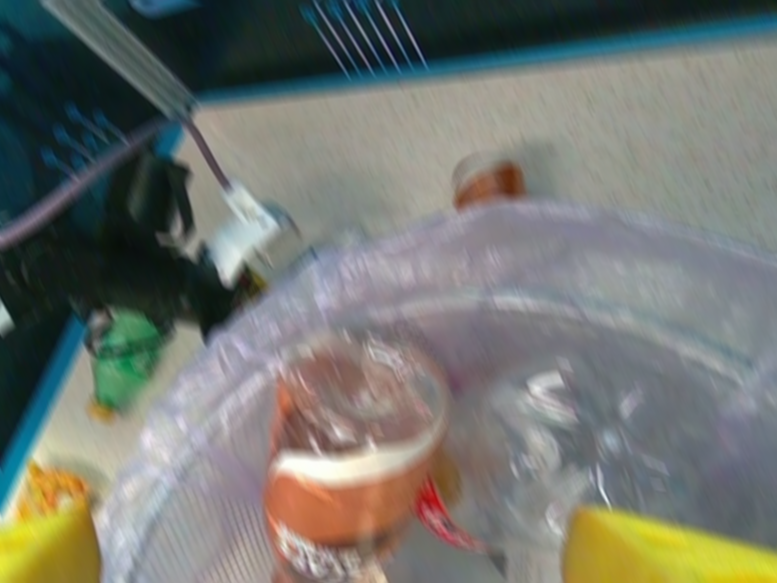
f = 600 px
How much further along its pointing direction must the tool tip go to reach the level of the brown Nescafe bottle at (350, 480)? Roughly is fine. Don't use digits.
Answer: Seven centimetres
